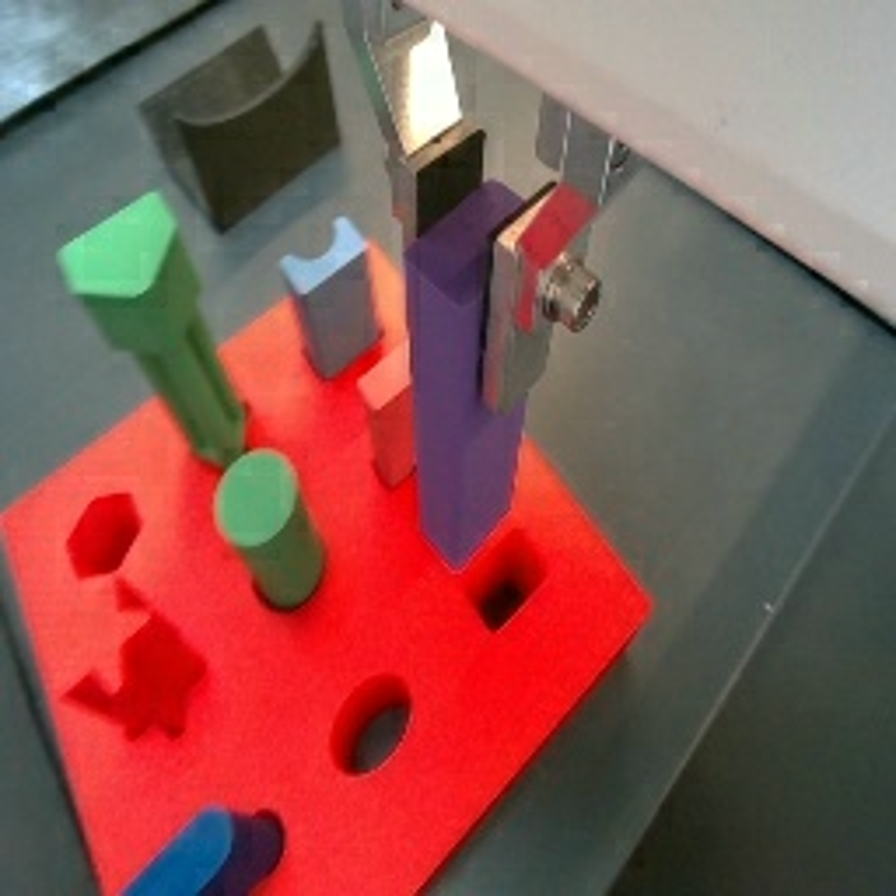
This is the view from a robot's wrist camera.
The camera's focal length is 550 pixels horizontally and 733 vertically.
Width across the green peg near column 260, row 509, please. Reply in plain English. About 2.9 centimetres across.
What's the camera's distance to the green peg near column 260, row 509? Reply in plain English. It's roughly 21.5 centimetres from the lens.
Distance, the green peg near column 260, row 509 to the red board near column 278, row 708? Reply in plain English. They're about 6.9 centimetres apart.
